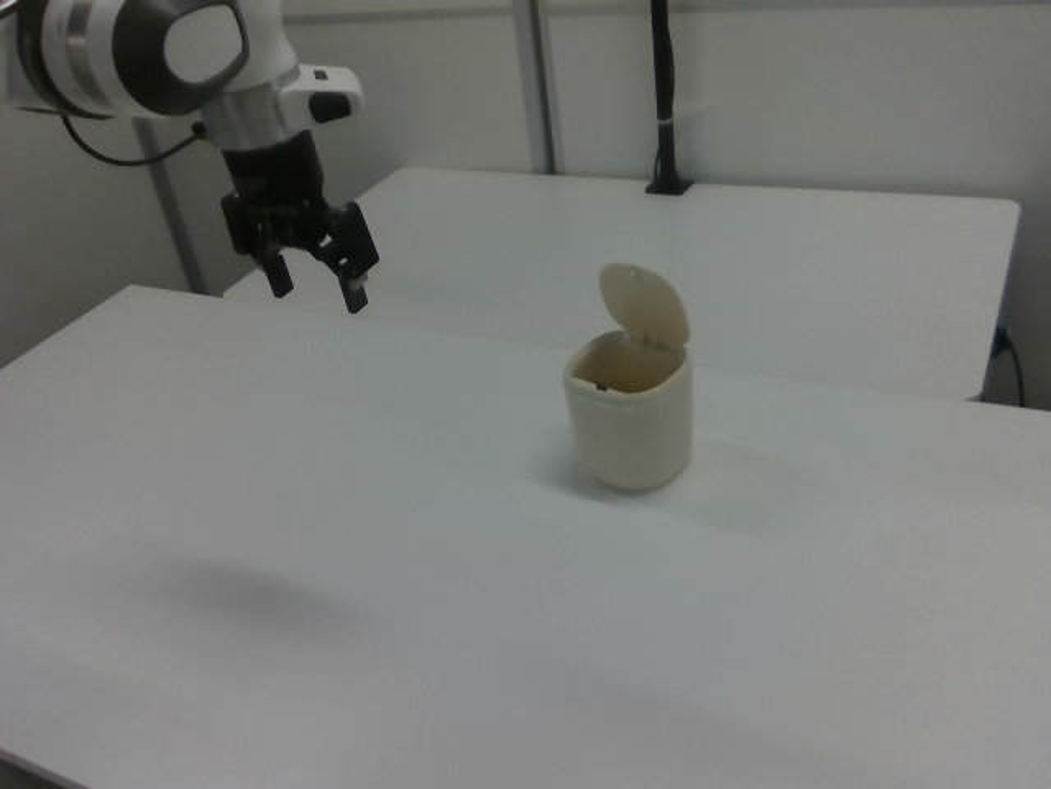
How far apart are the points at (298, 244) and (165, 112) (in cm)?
19.8
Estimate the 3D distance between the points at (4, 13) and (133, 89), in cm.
12.0
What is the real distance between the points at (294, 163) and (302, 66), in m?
0.082
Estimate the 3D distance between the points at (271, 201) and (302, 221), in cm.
3.6
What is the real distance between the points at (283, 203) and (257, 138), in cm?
6.0
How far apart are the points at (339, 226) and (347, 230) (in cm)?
0.8
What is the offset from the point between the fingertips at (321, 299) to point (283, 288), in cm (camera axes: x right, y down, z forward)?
-3.9, -1.2, 1.6
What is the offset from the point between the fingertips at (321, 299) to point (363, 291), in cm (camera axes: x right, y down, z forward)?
4.6, -0.4, -3.7
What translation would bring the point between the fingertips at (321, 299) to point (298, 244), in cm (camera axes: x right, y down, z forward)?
-1.0, -4.4, -5.2
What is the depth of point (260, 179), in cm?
81.8
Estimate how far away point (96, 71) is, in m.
0.676
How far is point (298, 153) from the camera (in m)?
0.820
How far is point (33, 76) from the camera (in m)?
0.709
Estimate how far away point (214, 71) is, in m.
0.705
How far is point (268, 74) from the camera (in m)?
0.771
